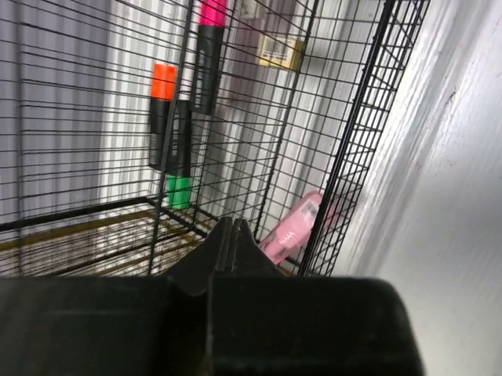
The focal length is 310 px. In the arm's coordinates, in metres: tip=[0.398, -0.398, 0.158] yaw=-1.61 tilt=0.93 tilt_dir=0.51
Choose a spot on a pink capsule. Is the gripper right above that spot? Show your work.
Pink capsule: pixel (294, 231)
Spot straight below the gripper: (314, 199)
Gap right in the image ≈ -0.013 m
Gap up in the image ≈ -0.027 m
Image right, in the arm's axes = (cos(yaw), sin(yaw)) = (cos(-1.61), sin(-1.61)) = (-0.039, -0.999)
Image up, in the arm's axes = (-sin(yaw), cos(yaw)) = (0.999, -0.039)
Move = gap right × image right + gap up × image up = -0.013 × (-0.039, -0.999) + (-0.027) × (0.999, -0.039) = (-0.026, 0.014) m
Goal = tip + move = (0.398, -0.398) + (-0.026, 0.014) = (0.372, -0.384) m
Distance to move = √((-0.026)² + 0.014²) = 0.030 m
Lined up (within 0.02 m)? 0.030 ≥ 0.02, so no
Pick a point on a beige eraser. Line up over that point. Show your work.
Beige eraser: pixel (280, 51)
Spot straight below the gripper: (314, 199)
Gap right in the image ≈ -0.028 m
Gap up in the image ≈ 0.109 m
Image right, in the arm's axes = (cos(yaw), sin(yaw)) = (cos(-1.61), sin(-1.61)) = (-0.039, -0.999)
Image up, in the arm's axes = (-sin(yaw), cos(yaw)) = (0.999, -0.039)
Move = gap right × image right + gap up × image up = -0.028 × (-0.039, -0.999) + 0.109 × (0.999, -0.039) = (0.110, 0.024) m
Goal = tip + move = (0.398, -0.398) + (0.110, 0.024) = (0.508, -0.374) m
Distance to move = √(0.110² + 0.024²) = 0.113 m
Already lined up (within 0.02 m)? 0.113 ≥ 0.02, so no
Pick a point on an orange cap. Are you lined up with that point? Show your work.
Orange cap: pixel (164, 78)
Spot straight below the gripper: (314, 199)
Gap right in the image ≈ -0.150 m
Gap up in the image ≈ 0.103 m
Image right, in the arm's axes = (cos(yaw), sin(yaw)) = (cos(-1.61), sin(-1.61)) = (-0.039, -0.999)
Image up, in the arm's axes = (-sin(yaw), cos(yaw)) = (0.999, -0.039)
Move = gap right × image right + gap up × image up = -0.150 × (-0.039, -0.999) + 0.103 × (0.999, -0.039) = (0.109, 0.146) m
Goal = tip + move = (0.398, -0.398) + (0.109, 0.146) = (0.507, -0.252) m
Distance to move = √(0.109² + 0.146²) = 0.182 m
Lined up (within 0.02 m)? 0.182 ≥ 0.02, so no
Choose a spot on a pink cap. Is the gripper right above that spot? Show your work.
Pink cap: pixel (210, 12)
Spot straight below the gripper: (314, 199)
Gap right in the image ≈ -0.089 m
Gap up in the image ≈ 0.148 m
Image right, in the arm's axes = (cos(yaw), sin(yaw)) = (cos(-1.61), sin(-1.61)) = (-0.039, -0.999)
Image up, in the arm's axes = (-sin(yaw), cos(yaw)) = (0.999, -0.039)
Move = gap right × image right + gap up × image up = -0.089 × (-0.039, -0.999) + 0.148 × (0.999, -0.039) = (0.151, 0.083) m
Goal = tip + move = (0.398, -0.398) + (0.151, 0.083) = (0.549, -0.315) m
Distance to move = √(0.151² + 0.083²) = 0.172 m
Lined up (within 0.02 m)? 0.172 ≥ 0.02, so no
